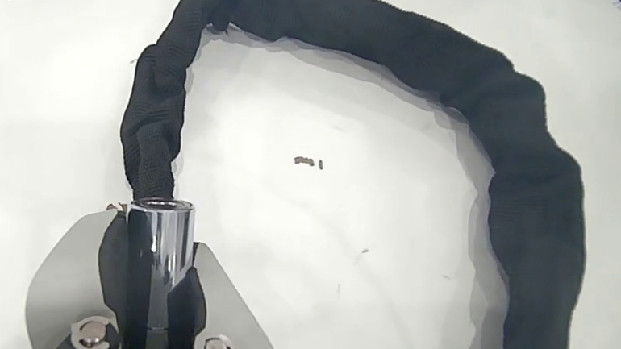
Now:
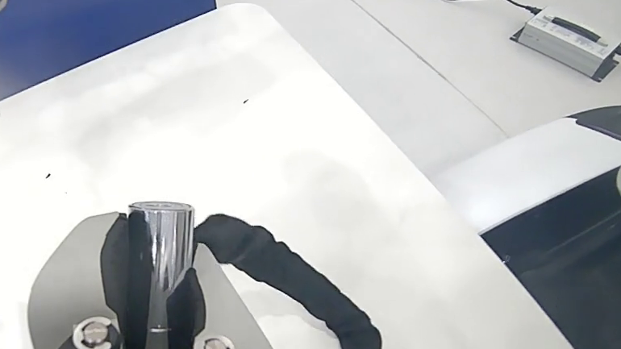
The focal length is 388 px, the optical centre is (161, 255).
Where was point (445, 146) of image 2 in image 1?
hidden
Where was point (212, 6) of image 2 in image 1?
out of view
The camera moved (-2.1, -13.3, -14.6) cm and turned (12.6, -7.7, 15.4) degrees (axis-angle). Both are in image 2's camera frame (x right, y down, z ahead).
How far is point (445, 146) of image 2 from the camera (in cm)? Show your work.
In image 1: hidden, so can't triangulate
Estimated depth ≈ 106.4 cm
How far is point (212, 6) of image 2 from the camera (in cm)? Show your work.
In image 1: out of view, so can't triangulate
Estimated depth ≈ 59.1 cm
